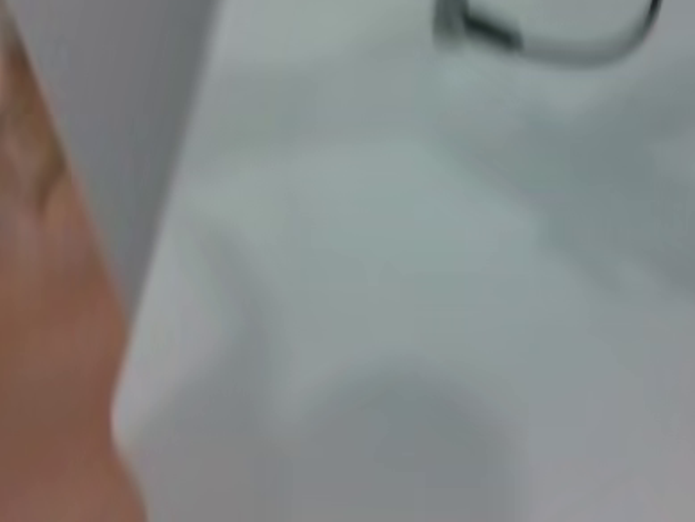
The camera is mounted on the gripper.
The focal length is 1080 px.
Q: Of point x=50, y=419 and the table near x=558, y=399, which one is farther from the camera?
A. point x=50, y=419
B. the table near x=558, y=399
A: A
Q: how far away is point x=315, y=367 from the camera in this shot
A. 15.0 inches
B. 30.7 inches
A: A
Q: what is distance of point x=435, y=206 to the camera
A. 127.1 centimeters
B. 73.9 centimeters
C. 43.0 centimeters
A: C
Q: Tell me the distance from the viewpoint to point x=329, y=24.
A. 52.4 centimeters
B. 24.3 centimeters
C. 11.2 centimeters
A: A
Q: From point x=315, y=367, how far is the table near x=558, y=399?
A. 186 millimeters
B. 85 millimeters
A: B
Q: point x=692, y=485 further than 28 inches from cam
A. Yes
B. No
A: B
